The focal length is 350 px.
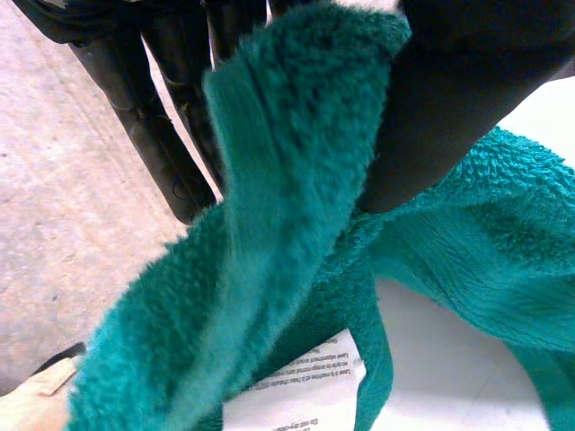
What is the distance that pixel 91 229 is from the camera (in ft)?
1.90

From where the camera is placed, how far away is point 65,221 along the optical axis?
0.56m

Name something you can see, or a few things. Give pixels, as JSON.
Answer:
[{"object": "white care label", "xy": [296, 394]}, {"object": "towel", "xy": [296, 215]}]

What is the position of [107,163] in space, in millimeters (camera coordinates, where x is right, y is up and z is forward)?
(-303, 92, 587)

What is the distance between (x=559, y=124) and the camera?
483mm

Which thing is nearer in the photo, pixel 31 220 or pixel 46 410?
pixel 46 410

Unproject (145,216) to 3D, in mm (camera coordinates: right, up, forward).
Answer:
(-253, 3, 626)

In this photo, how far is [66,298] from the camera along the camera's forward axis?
56.7 centimetres

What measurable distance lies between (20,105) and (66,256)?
23.7 cm

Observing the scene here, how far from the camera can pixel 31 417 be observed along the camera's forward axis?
0.28 m

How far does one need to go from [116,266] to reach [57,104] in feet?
0.90

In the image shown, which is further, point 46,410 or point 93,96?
point 93,96

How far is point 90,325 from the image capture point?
58.8cm

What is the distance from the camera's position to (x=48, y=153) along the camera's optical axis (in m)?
0.54

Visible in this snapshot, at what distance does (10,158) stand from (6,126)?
0.154 ft

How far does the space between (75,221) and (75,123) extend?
157mm

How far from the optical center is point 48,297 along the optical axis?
21.83 inches
